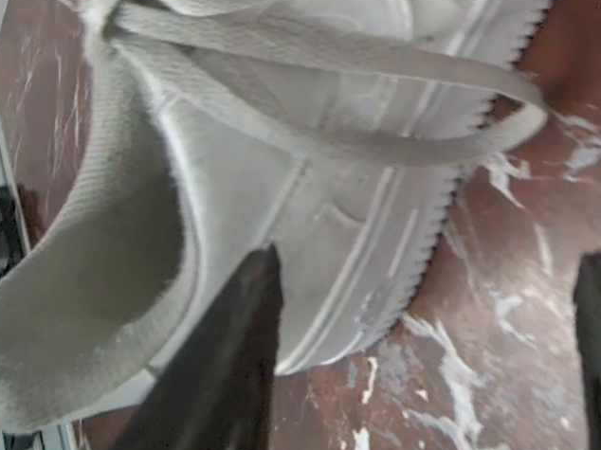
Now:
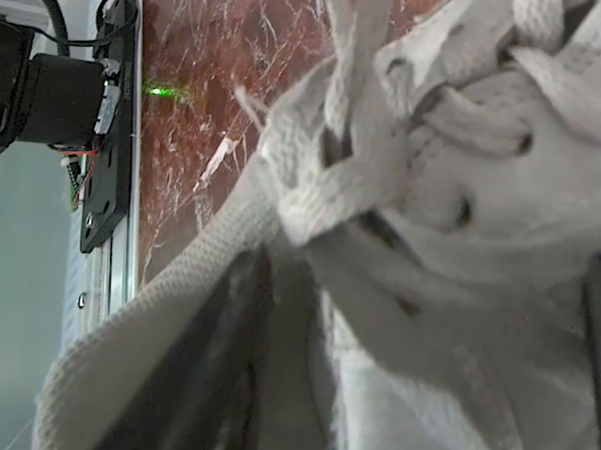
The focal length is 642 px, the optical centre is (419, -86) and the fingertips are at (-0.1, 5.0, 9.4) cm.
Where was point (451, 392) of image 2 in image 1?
[224, 87]
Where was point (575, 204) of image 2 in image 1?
out of view
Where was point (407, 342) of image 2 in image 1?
[191, 70]
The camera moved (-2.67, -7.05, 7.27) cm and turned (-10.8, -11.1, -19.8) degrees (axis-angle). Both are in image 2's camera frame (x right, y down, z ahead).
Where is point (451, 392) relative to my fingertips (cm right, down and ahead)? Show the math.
Match in image 1: (224, 87)
Lens distortion: small
Without the rotation = (224, 87) rotated by (10.8, 11.1, 19.8) degrees = (331, -91)
Disparity in y = -91 − 392 = -483 px
Pixels from centre = -91 − (-86) = -5 px
Depth = (focal length × move down − pixels from centre × move ahead) / disparity = (642 × (-7.05) − (-5) × 7.27) / (-483) = (-4526.1 − (-36.35)) / (-483) = -4489.75 / (-483) = 9.3 cm
Right of the camera ≈ 0.5 cm
Down from the camera ≈ 6.5 cm
From the fingertips = (right, down, depth) − fingertips = (0.5, 6.5, 9.3) − (-0.1, 5.0, 9.4) = (0.6, 1.5, -0.1) cm
Between the fingers? maybe
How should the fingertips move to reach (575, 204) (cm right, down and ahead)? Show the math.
Match in image 1: out of view, so can't triangulate
Estimated depth ≈ 9.6 cm
Right of the camera ≈ 2.4 cm
Down from the camera ≈ 4.1 cm
From the fingertips = (right, down, depth) − fingertips = (2.4, 4.1, 9.6) − (-0.1, 5.0, 9.4) = (2.5, -0.9, 0.2) cm
Between the fingers? maybe
